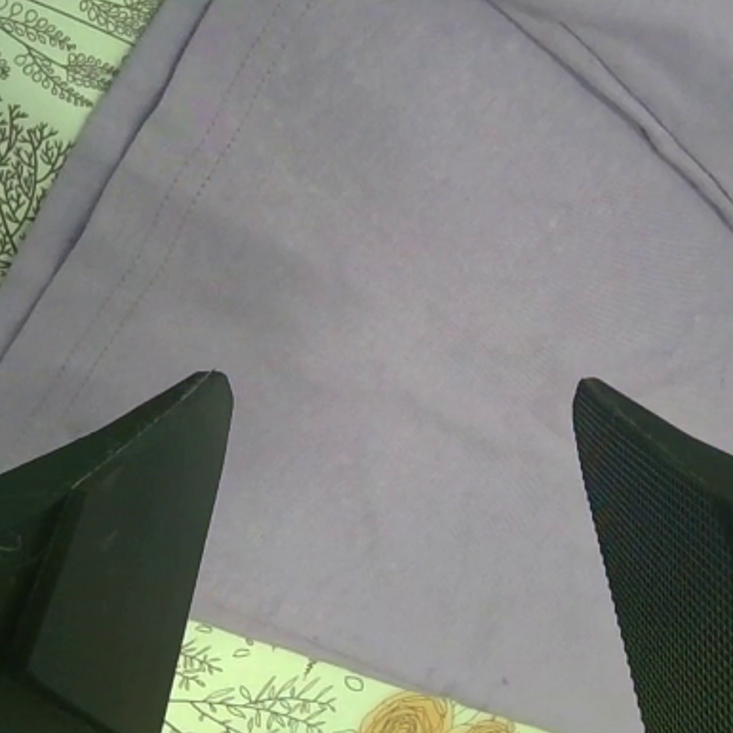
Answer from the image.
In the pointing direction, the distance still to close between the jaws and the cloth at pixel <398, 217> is 74mm.
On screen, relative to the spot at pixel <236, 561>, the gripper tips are higher.
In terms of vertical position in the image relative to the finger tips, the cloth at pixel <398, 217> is further up.
